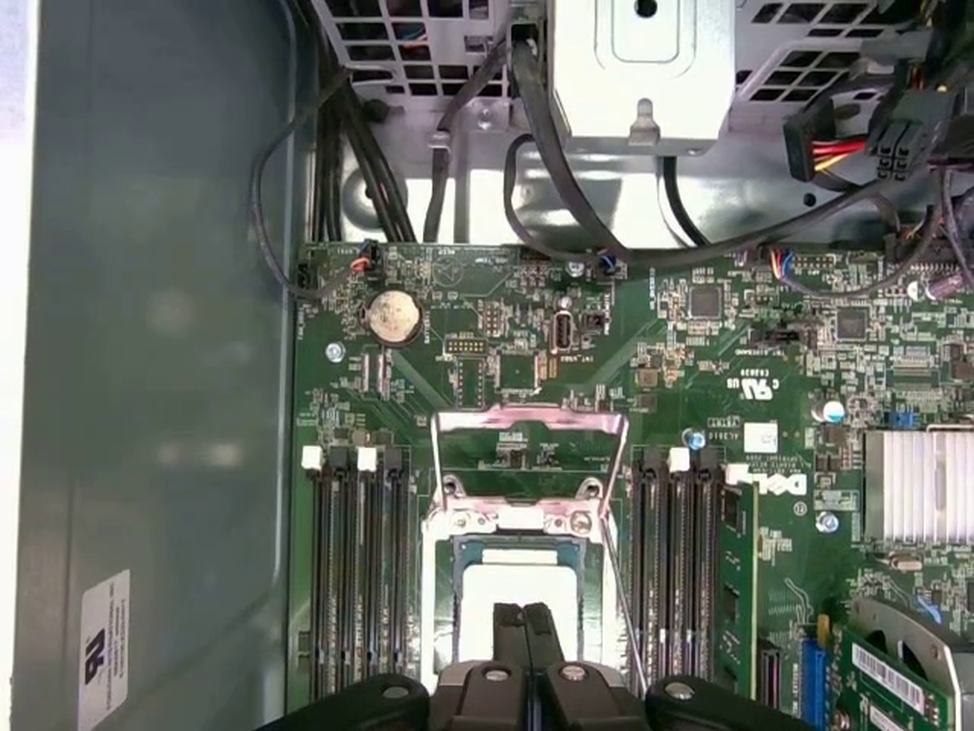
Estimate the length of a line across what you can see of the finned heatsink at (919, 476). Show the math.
Physical size ~ 4.0 cm
Opposite edges: (919, 433), (919, 541)
Apparent size = 541 - 433 = 108 px
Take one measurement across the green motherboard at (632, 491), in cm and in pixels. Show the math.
Physical size ~ 15.6 cm
Opposite edges: (626, 673), (641, 274)
Apparent size = sqrt((641 - 626)**2 + (673 - 274)**2) = 399 px
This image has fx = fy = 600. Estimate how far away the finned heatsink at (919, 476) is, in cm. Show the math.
Depth = focal length * physical size / apparent size = 600 * 4.0 / 108 = 22.2 cm
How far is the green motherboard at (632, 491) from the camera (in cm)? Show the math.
Depth = focal length * physical size / apparent size = 600 * 15.6 / 399 = 23.5 cm
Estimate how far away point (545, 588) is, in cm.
22.6
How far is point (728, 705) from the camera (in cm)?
9.4
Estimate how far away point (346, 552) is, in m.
0.234
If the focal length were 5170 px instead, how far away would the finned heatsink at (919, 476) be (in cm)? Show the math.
Depth = focal length * physical size / apparent size = 5170 * 4.0 / 108 = 191.5 cm
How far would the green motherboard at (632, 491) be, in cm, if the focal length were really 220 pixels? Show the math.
Depth = focal length * physical size / apparent size = 220 * 15.6 / 399 = 8.6 cm
